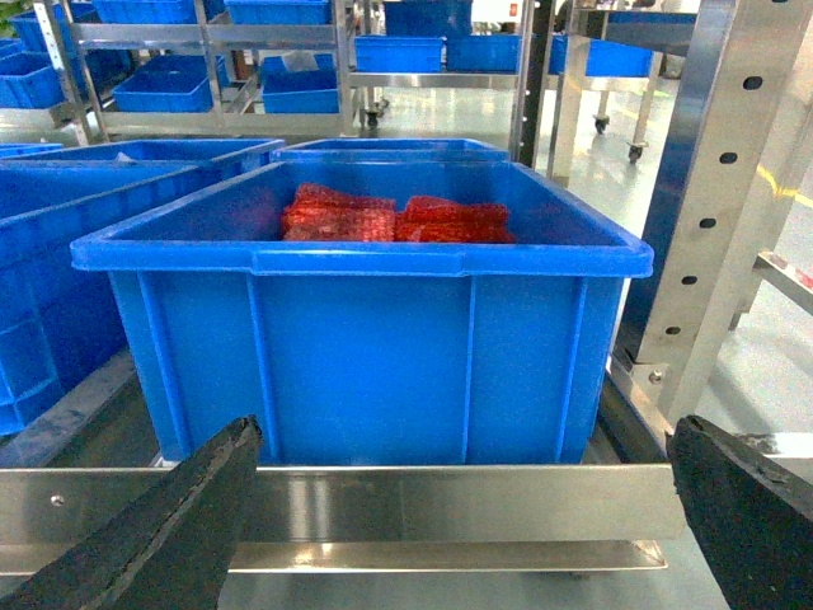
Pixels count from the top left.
Looking at the image, how far left or right of the fingertips is the blue bin at x=365, y=352 in centimeters?

Left by 4.4 cm

Along the direction of approach, how far does the blue bin at x=365, y=352 lie ahead of the tips in centimeters?

19.5 cm

